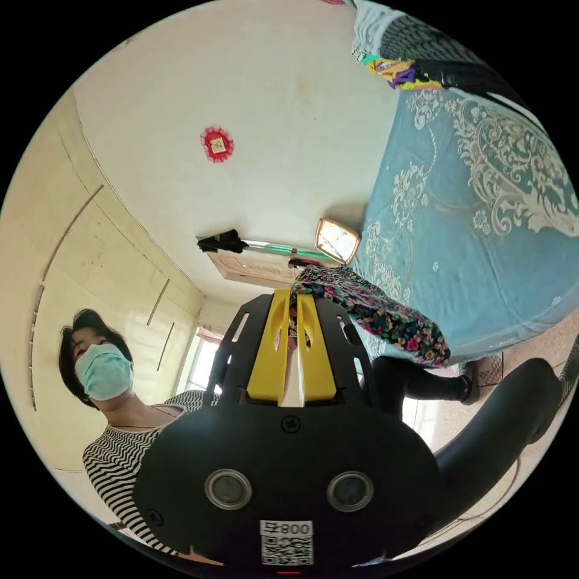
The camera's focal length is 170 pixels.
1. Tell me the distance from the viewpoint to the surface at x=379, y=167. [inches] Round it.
33 in
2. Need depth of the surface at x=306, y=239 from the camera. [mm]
1709 mm
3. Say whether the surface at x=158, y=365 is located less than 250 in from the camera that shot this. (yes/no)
Yes
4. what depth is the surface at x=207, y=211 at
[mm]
1568 mm
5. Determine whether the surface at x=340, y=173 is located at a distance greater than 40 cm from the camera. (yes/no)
Yes
